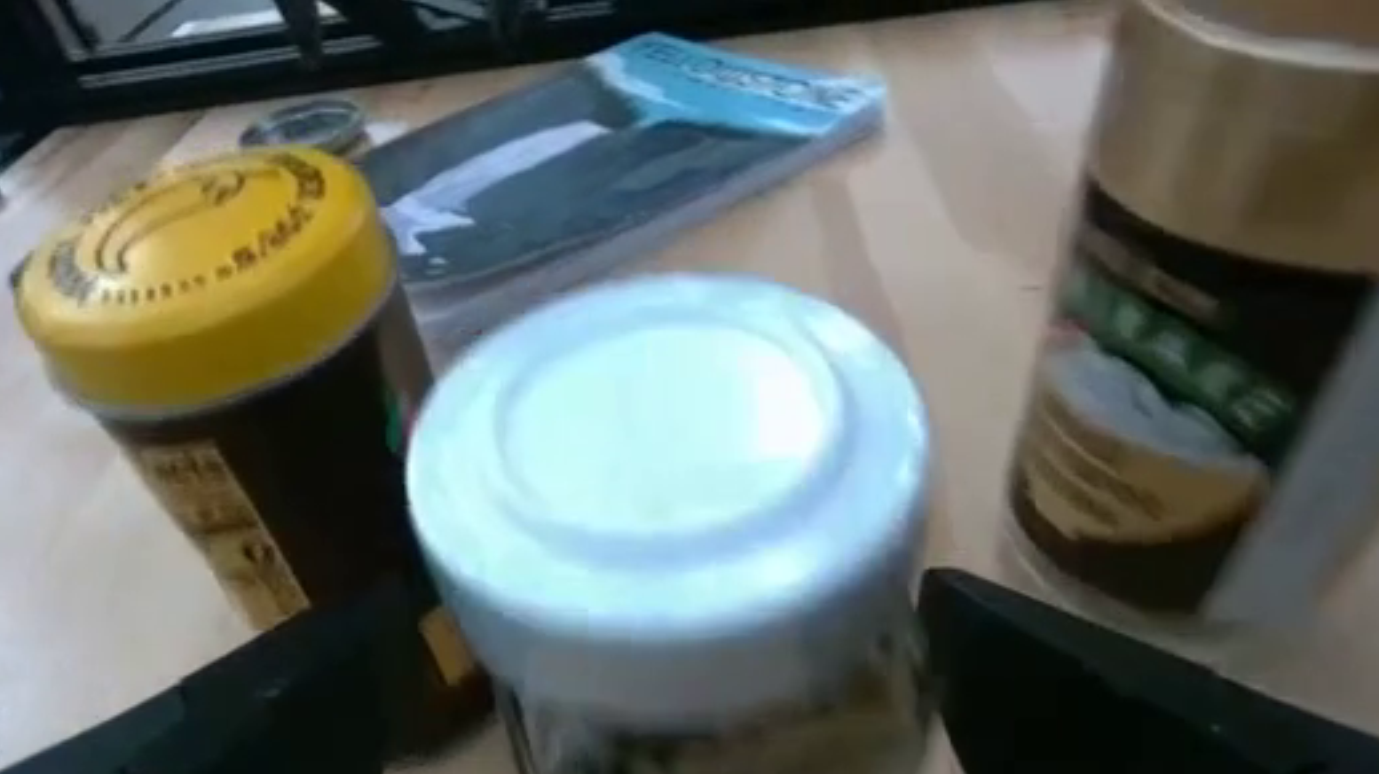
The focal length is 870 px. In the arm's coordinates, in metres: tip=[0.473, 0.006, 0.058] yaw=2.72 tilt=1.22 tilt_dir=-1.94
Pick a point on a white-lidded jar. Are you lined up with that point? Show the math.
White-lidded jar: at (666, 501)
Where the gripper would land, going straight down: (670, 620)
Gap right in the image ~ 0.002 m
Gap up in the image ~ -0.016 m (measured in the arm's xy plane; from this camera angle, the point appears above the landing spot)
Image right, in the arm's axes = (cos(yaw), sin(yaw)) = (cos(2.72), sin(2.72)) = (-0.912, 0.409)
Image up, in the arm's axes = (-sin(yaw), cos(yaw)) = (-0.409, -0.912)
Move = gap right * image right + gap up * image up = 0.002 * (-0.912, 0.409) + (-0.016) * (-0.409, -0.912) = (0.005, 0.015) m
Target = tip + move = (0.473, 0.006) + (0.005, 0.015) = (0.478, 0.021) m
Length of the move = sqrt(0.005**2 + 0.015**2) = 0.016 m
Lined up (within 0.02 m)? 0.016 < 0.02, so yes
